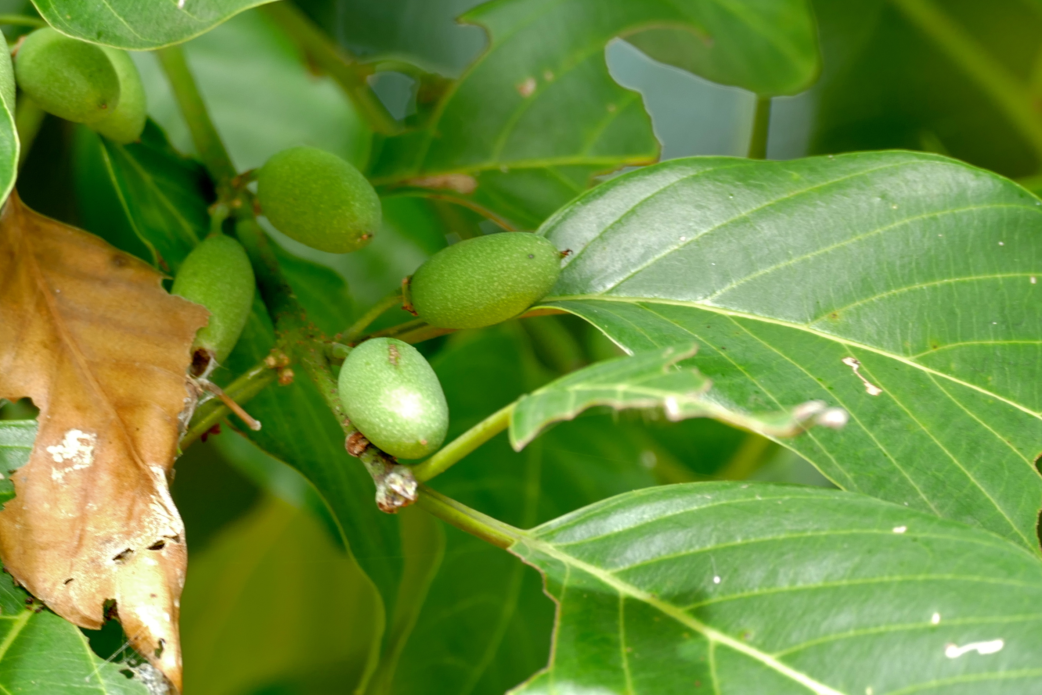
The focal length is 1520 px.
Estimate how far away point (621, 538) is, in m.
0.309
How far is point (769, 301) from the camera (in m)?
0.340
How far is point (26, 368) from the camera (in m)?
0.321
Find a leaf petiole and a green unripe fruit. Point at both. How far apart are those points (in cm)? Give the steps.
Leaf petiole: pixel (464, 445), depth ≈ 29.5 cm
Green unripe fruit: pixel (484, 280), depth ≈ 31.5 cm
Gap in the image plane ≈ 3.2 cm
Depth gap = 31.5 - 29.5 = 2.0 cm
Distance = √(gap in the image plane² + depth gap²) = √(3.2² + 2.0²) = 3.8 cm
